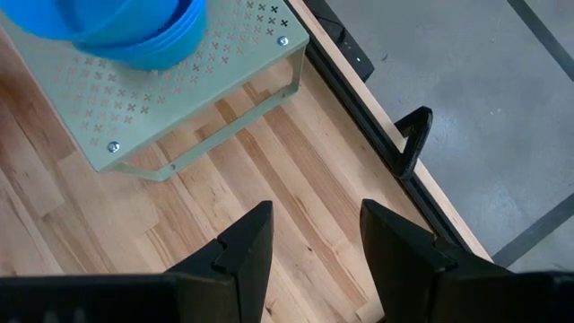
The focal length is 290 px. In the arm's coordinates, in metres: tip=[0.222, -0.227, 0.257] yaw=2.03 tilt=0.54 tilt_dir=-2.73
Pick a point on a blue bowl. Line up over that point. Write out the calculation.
Blue bowl: pixel (76, 26)
Where the gripper would land: (294, 213)
Gap right in the picture ≈ -0.140 m
Gap up in the picture ≈ 0.110 m
Picture right, in the arm's axes = (cos(yaw), sin(yaw)) = (cos(2.03), sin(2.03)) = (-0.443, 0.896)
Picture up, in the arm's axes = (-sin(yaw), cos(yaw)) = (-0.896, -0.443)
Move = gap right · picture right + gap up · picture up = -0.140 · (-0.443, 0.896) + 0.110 · (-0.896, -0.443) = (-0.037, -0.174) m
Goal = tip + move = (0.222, -0.227) + (-0.037, -0.174) = (0.185, -0.401) m
Distance to move = √((-0.037)² + (-0.174)²) = 0.178 m
Lined up already (within 0.02 m)? 0.178 ≥ 0.02, so no
